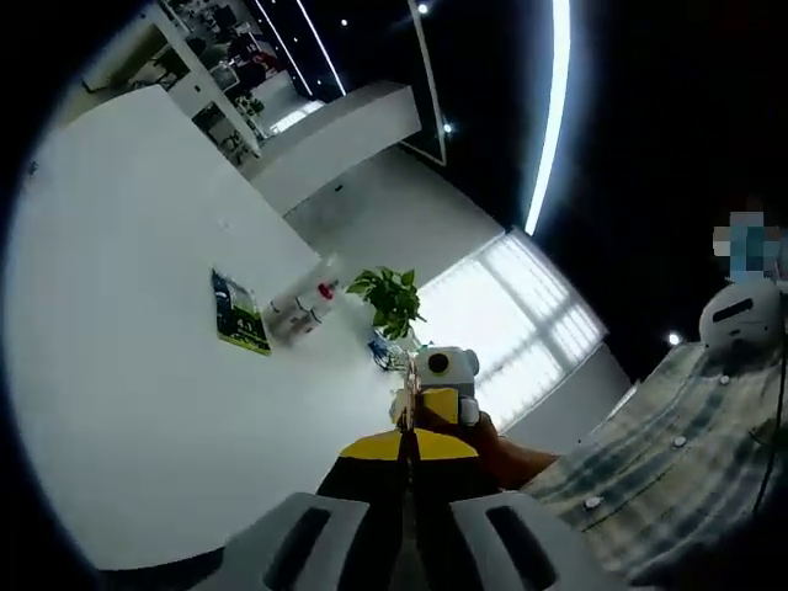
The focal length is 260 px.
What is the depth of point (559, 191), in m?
2.147
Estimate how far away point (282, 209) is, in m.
2.681
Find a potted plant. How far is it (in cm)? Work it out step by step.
Pixel: (389, 289)
Endpoints: (373, 271), (411, 321)
Apparent size = √((411 - 373)² + (321 - 271)²) = 63 px
Physical size ≈ 31.5 cm
Distance = focal length × physical size / apparent size = 260 × 31.5 / 63 = 130.0 cm
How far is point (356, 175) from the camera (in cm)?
349.6
